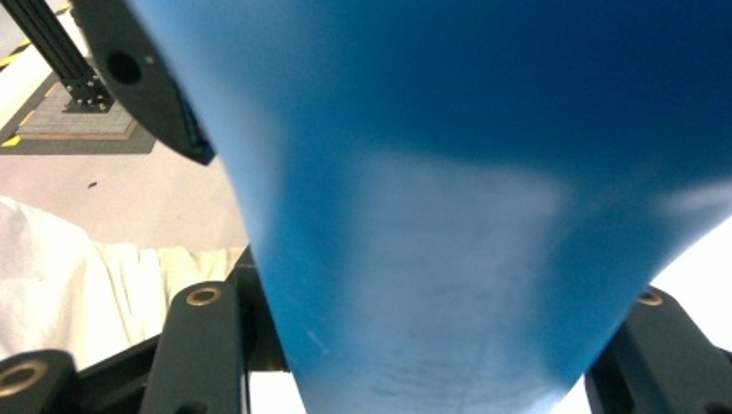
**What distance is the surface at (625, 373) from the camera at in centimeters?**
6cm.

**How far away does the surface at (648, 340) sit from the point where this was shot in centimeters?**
6cm.

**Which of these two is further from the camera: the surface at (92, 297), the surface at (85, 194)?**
The surface at (85, 194).

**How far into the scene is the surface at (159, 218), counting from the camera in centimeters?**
110cm.

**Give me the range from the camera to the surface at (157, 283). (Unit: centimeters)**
36cm.

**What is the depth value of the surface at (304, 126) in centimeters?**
4cm.

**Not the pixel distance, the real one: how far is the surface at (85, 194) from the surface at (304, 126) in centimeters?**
142cm.

